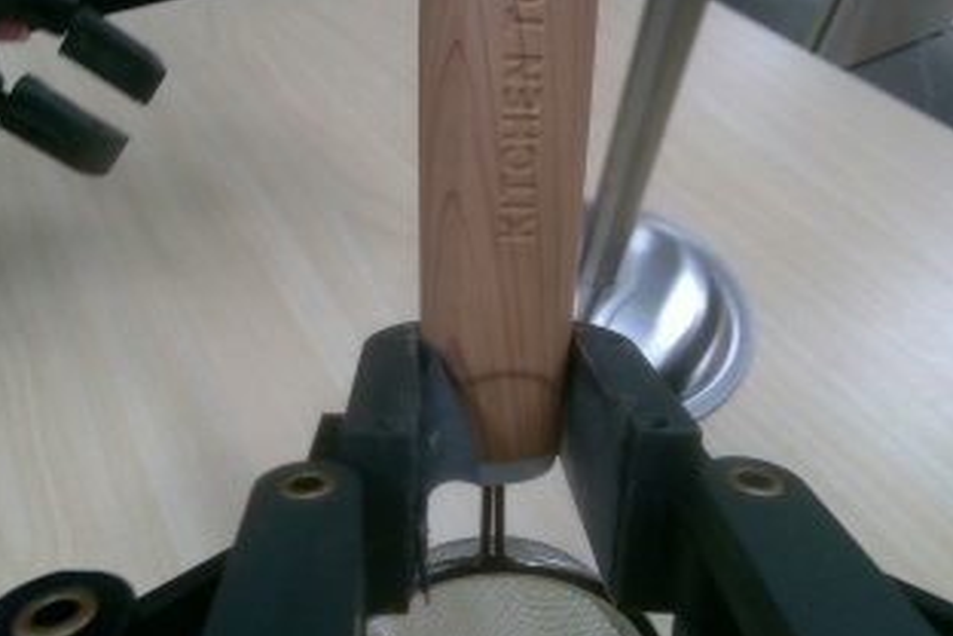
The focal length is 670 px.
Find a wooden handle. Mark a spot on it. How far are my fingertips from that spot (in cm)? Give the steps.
Where the fingertips would meet: at (485, 371), depth ≈ 11.2 cm
Wooden handle: at (508, 163), depth ≈ 8.8 cm
Forward = object depth - fingertip depth = 8.8 - 11.2 = -2.4 cm
Right of the fingertips ≈ 0.1 cm
Down from the fingertips ≈ -2.9 cm
Straight-line distance = sqrt(forward^2 + right^2 + down^2) = sqrt((-2.4)^2 + 0.1^2 + (-2.9)^2) = 3.8 cm
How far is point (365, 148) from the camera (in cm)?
38.7
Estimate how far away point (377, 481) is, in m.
0.075
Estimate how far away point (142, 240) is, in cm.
33.7
